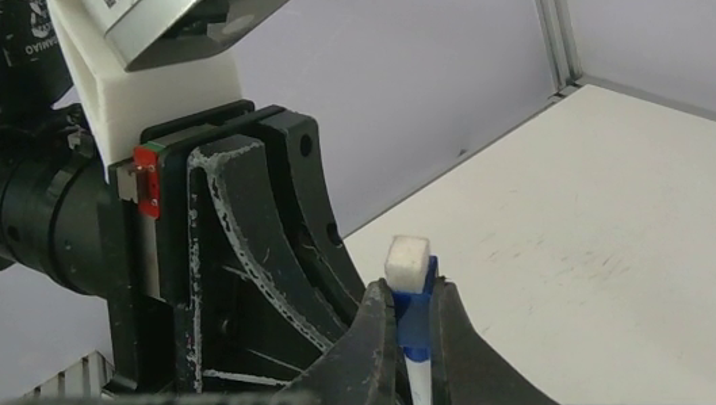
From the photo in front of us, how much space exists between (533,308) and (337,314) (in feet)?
1.134

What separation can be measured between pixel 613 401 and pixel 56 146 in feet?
1.233

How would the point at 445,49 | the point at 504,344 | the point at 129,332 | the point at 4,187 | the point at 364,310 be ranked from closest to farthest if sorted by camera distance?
the point at 364,310, the point at 129,332, the point at 4,187, the point at 504,344, the point at 445,49

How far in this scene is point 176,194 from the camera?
0.162m

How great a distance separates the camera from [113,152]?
0.530 ft

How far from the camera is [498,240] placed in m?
0.580

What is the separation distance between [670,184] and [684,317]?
0.553 ft

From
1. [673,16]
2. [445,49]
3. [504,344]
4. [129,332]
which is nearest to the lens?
[129,332]

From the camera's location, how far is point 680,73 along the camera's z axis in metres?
0.637

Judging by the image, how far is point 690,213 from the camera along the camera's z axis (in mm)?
503

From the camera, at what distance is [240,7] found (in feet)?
0.515

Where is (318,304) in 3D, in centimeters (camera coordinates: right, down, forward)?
(-1.2, 3.1, 18.1)

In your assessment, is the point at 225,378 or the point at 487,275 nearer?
the point at 225,378

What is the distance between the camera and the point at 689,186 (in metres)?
0.530

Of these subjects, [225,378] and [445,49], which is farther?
[445,49]

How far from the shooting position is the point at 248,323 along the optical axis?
0.616ft

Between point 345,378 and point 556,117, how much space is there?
695 mm

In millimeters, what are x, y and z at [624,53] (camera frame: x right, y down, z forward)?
(332, -186, 702)

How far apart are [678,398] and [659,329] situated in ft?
0.204

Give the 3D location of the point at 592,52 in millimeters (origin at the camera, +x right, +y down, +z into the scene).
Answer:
(313, -201, 758)

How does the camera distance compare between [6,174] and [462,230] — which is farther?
[462,230]

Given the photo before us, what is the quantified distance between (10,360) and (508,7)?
2.433 feet

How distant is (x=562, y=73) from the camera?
81.5cm
